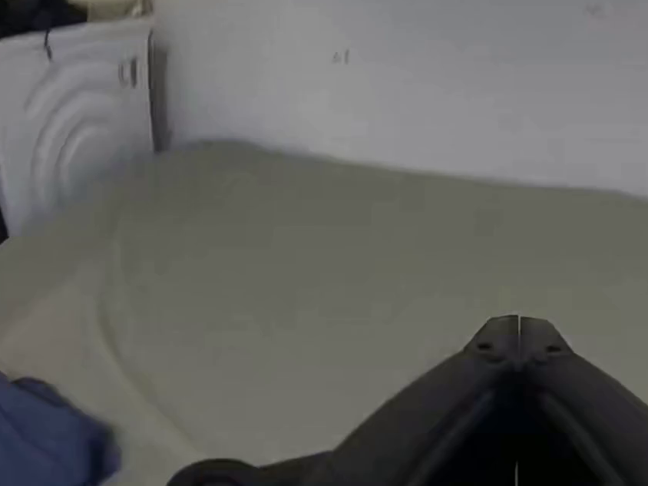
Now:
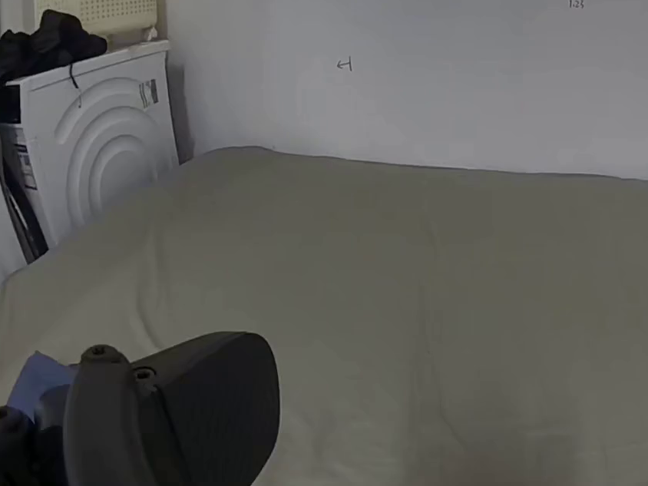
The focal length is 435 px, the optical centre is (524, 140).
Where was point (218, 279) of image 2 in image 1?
[193, 282]
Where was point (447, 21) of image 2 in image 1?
[453, 18]
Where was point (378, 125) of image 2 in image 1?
[372, 124]
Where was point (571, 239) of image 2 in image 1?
[581, 256]
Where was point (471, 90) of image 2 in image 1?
[474, 92]
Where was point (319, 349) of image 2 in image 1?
[308, 372]
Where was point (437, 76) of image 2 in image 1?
[439, 75]
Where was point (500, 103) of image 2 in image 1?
[504, 108]
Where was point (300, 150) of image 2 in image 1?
[287, 146]
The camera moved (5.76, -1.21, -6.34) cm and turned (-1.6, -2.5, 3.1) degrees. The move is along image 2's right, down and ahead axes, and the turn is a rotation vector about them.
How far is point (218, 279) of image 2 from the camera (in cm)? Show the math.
Same point in image 1: (193, 282)
Lens distortion: too large to triangulate
Depth ≈ 59.1 cm
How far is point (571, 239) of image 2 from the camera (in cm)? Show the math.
Same point in image 1: (581, 256)
Lens distortion: small
With the camera's turn undone = (581, 256) rotated by (1.6, 2.5, -3.1) degrees = (606, 240)
Shift in x = 606 − 571 = 35 px
Pixels from centre = 606 − 524 = 82 px
Depth = (focal length × move right − pixels from centre × move ahead) / shift = (435 × 5.76 − 82 × (-6.34)) / 35 = (2505.6 − (-519.88)) / 35 = 3025.48 / 35 = 86.4 cm
